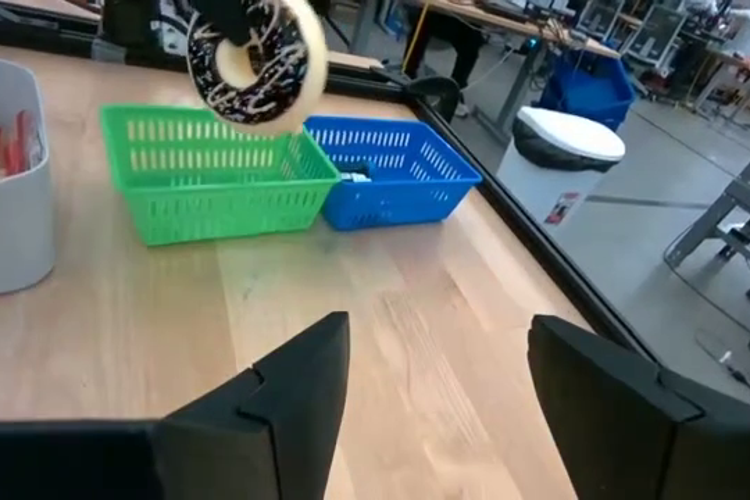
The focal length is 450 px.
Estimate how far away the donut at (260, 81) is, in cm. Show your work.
Physical size ≈ 7.9 cm
Edge pixels: (188, 67), (327, 67)
Size in pixels = 327 - 188 = 139 px
Depth = focal length × physical size / size in pixels = 450 × 7.9 / 139 = 25.6 cm
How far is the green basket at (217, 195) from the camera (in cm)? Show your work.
Physical size ≈ 15.3 cm
Edge pixels: (111, 175), (338, 175)
Size in pixels = 338 - 111 = 227 px
Depth = focal length × physical size / size in pixels = 450 × 15.3 / 227 = 30.3 cm
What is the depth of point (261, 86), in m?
0.235
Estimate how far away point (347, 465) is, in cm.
24.0
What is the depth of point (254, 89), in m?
0.237
